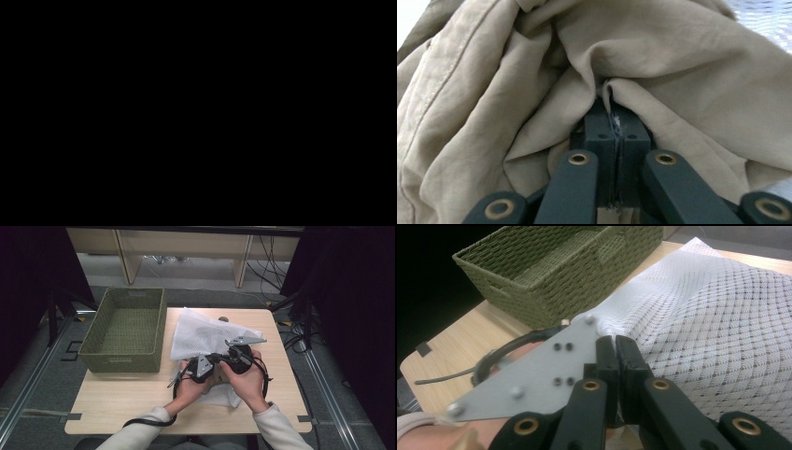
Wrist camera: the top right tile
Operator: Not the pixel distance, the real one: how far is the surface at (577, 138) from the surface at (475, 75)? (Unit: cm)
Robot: 4.1
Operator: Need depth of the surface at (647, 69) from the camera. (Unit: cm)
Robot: 8.5
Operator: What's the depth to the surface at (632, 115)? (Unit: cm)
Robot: 9.0
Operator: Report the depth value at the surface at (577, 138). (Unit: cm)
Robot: 8.8
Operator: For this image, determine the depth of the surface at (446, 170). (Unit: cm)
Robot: 8.1
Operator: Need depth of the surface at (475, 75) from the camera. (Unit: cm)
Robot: 8.1
